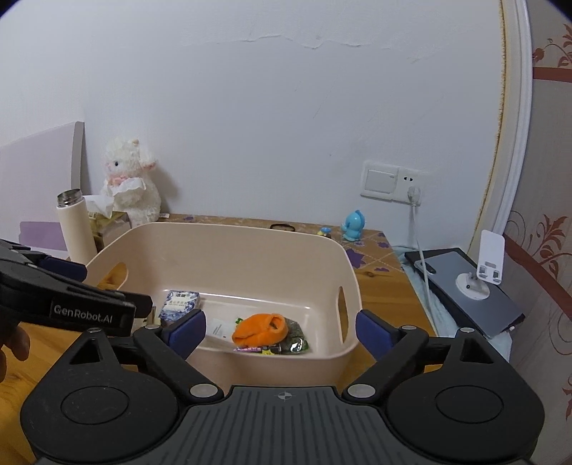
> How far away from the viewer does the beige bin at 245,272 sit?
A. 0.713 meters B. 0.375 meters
B
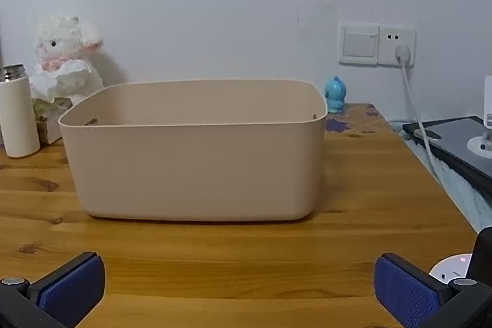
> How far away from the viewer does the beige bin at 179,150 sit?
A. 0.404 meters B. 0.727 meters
A
